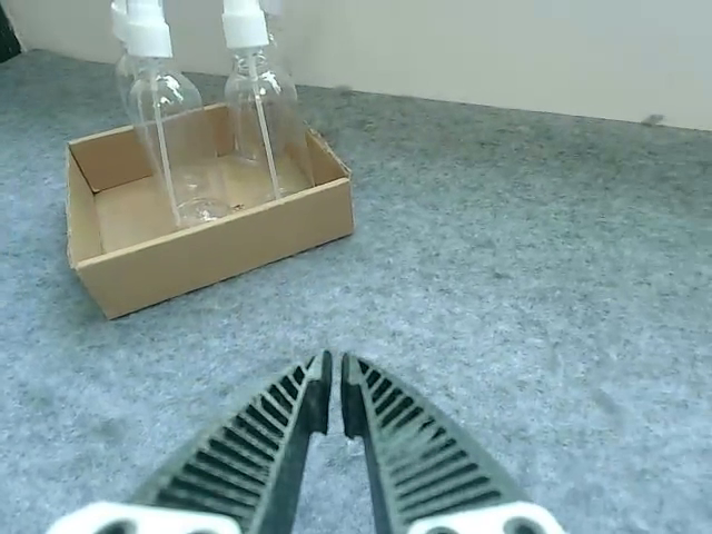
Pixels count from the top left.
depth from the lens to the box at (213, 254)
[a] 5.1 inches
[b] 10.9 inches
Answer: [b] 10.9 inches
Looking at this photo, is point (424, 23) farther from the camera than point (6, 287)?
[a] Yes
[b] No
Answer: [a] Yes
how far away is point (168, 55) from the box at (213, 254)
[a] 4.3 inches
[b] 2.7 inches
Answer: [a] 4.3 inches
